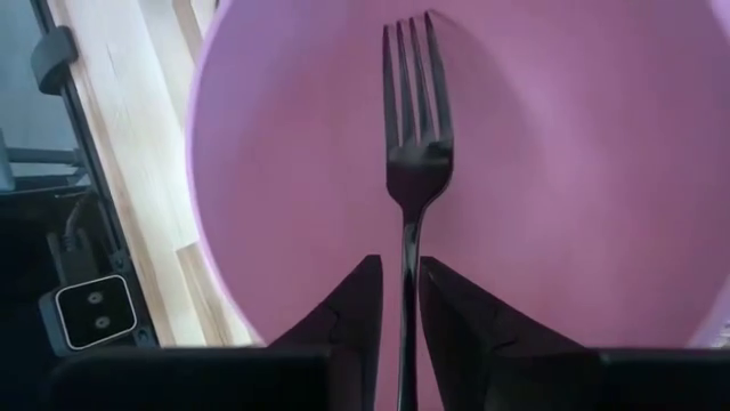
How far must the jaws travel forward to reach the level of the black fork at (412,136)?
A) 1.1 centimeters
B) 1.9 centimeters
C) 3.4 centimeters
C
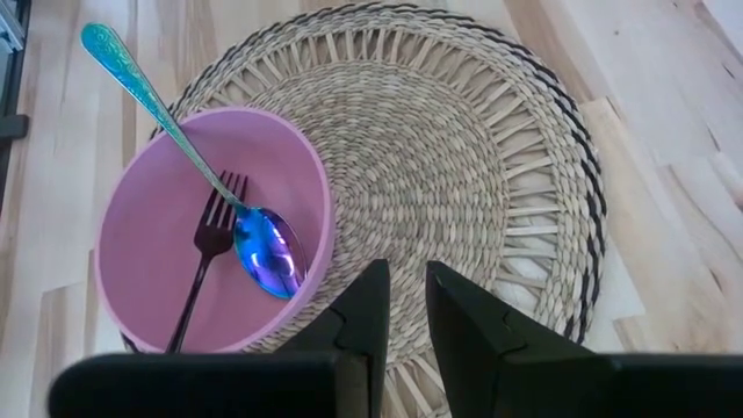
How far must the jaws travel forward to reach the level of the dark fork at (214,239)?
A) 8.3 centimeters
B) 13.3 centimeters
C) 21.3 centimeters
B
